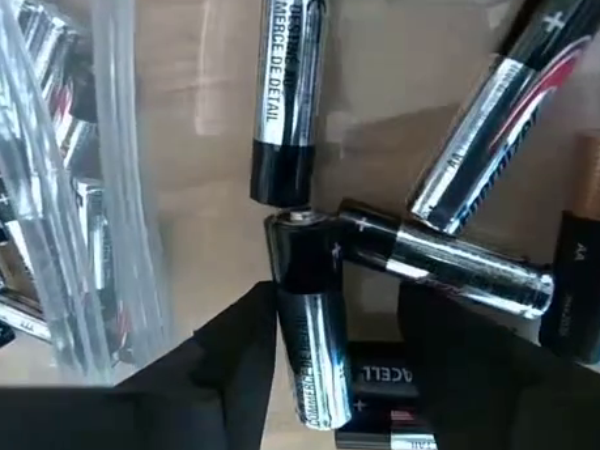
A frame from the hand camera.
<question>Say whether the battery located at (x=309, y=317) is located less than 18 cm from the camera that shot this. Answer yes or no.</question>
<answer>yes</answer>
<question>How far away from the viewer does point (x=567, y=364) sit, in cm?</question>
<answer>Looking through the camera, point (x=567, y=364) is about 6.4 cm away.</answer>
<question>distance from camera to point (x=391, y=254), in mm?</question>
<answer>From the lens, point (x=391, y=254) is about 100 mm away.</answer>
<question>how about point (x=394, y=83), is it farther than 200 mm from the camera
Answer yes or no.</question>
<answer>no</answer>
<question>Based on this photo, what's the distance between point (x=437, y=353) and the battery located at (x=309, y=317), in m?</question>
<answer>A straight line from point (x=437, y=353) to the battery located at (x=309, y=317) would be 0.029 m long.</answer>
